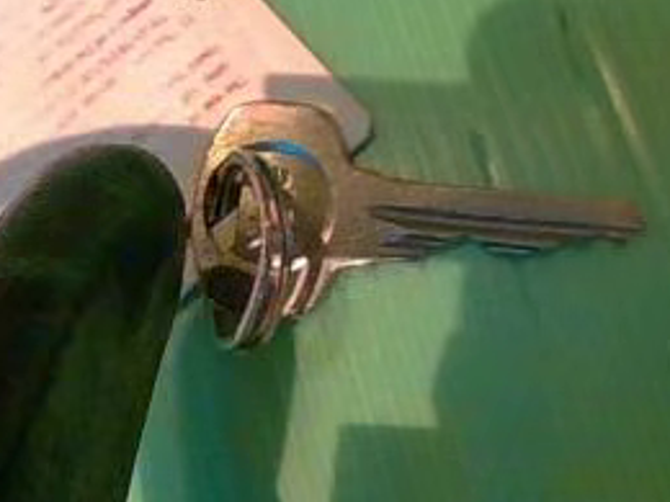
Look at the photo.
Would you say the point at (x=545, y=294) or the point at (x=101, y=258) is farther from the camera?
point at (x=545, y=294)
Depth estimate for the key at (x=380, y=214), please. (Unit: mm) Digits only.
113
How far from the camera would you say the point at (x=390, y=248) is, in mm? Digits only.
113
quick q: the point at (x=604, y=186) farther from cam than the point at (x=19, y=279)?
Yes.
